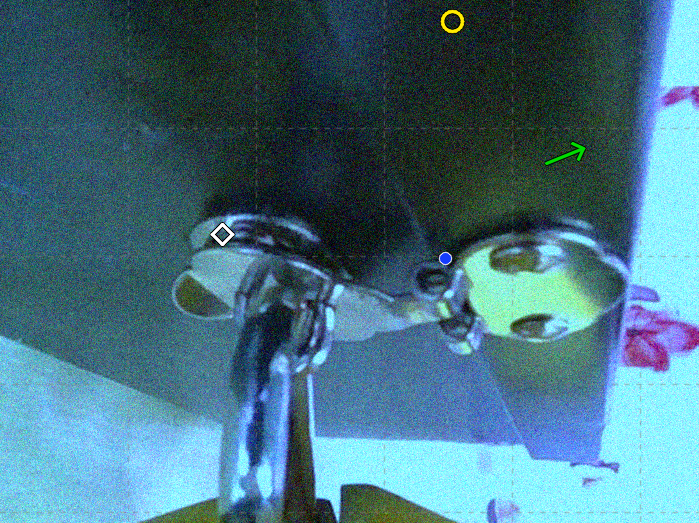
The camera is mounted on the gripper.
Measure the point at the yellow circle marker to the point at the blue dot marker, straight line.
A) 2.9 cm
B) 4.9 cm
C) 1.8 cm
A

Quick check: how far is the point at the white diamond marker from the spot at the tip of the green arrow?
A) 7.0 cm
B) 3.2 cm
B

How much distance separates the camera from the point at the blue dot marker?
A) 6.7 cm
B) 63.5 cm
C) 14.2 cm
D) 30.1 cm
A

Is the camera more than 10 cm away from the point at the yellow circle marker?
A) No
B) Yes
A

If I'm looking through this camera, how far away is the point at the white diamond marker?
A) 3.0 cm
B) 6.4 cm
B

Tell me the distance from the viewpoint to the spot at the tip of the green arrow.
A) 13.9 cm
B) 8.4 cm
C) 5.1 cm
C

